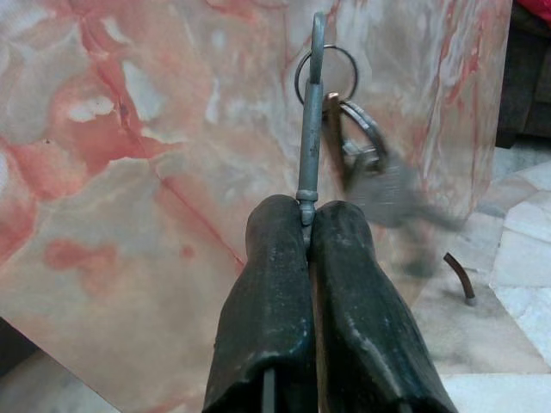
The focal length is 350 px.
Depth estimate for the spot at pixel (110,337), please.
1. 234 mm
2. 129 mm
1.

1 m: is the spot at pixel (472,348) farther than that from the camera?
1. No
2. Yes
1.

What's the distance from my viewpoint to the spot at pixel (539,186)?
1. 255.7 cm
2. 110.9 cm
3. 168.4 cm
2.

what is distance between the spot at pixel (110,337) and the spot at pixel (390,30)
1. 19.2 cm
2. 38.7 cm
2.

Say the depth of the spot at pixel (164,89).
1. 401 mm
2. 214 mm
2.

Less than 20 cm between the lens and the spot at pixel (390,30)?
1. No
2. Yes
1.

